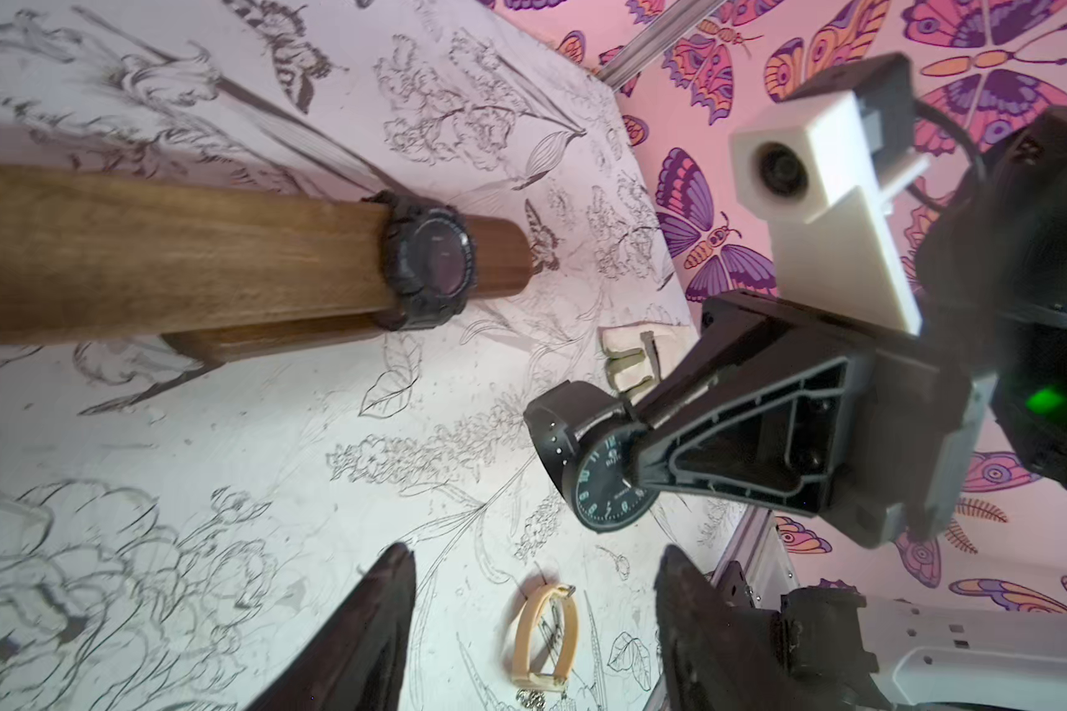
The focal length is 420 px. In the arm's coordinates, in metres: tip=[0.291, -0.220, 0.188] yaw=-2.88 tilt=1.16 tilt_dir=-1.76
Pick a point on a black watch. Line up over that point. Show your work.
Black watch: pixel (427, 249)
Spot straight below the gripper: (282, 572)
Offset right in the image ~ 0.000 m
Offset up in the image ~ 0.129 m
Image right, in the arm's axes = (cos(yaw), sin(yaw)) = (cos(-2.88), sin(-2.88)) = (-0.966, -0.259)
Image up, in the arm's axes = (-sin(yaw), cos(yaw)) = (0.259, -0.966)
Move = offset right * image right + offset up * image up = 0.000 * (-0.966, -0.259) + 0.129 * (0.259, -0.966) = (0.033, -0.125) m
New position = tip + move = (0.291, -0.220) + (0.033, -0.125) = (0.324, -0.345) m
Distance to move = sqrt(0.033**2 + (-0.125)**2) = 0.129 m
Lined up to begin with (within 0.02 m)? 0.129 >= 0.02, so no
